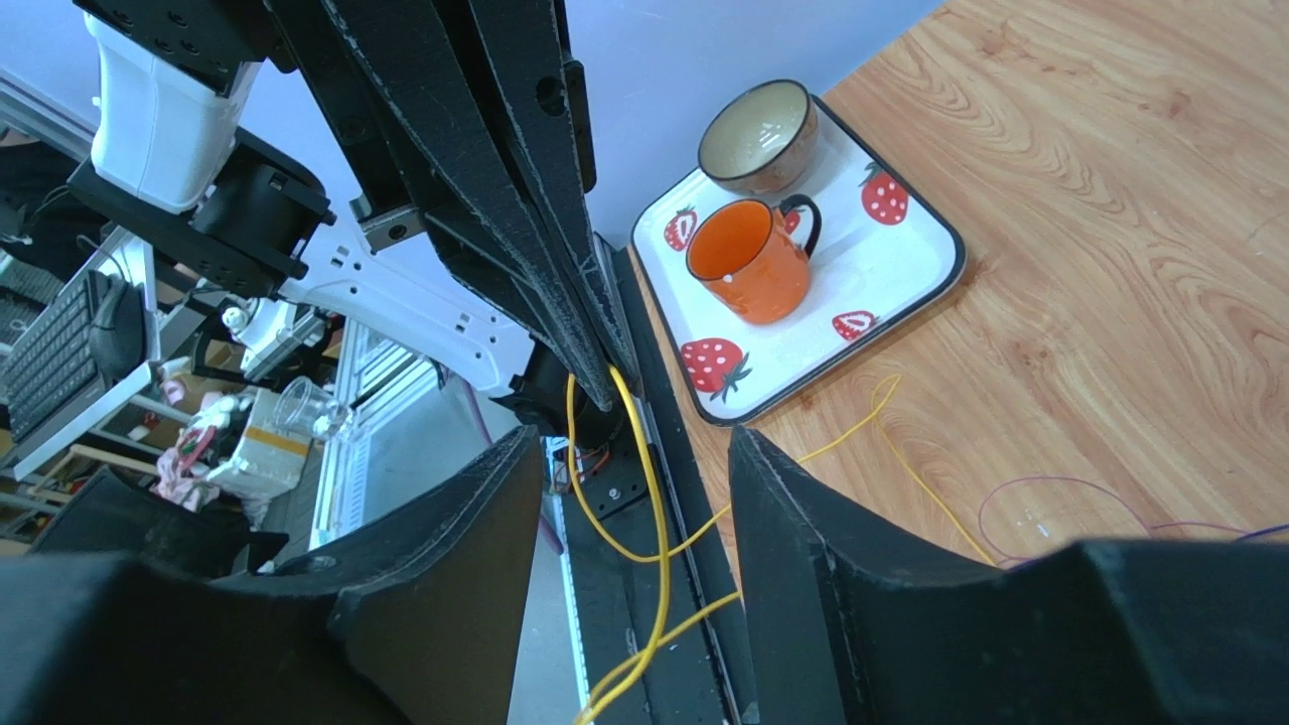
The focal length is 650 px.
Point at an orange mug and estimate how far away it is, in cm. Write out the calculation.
Position in the image: (753, 290)
Edge pixels: (720, 209), (808, 287)
Span in the image = √((808 − 720)² + (287 − 209)²) = 118 px
Real span ≈ 10.9 cm
Distance = focal length × real span ÷ span in the image = 650 × 10.9 ÷ 118 = 60.0 cm
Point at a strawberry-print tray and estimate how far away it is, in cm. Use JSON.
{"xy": [888, 260], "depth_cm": 56.9}
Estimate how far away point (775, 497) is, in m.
0.10
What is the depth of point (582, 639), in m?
0.57
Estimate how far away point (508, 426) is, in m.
0.80
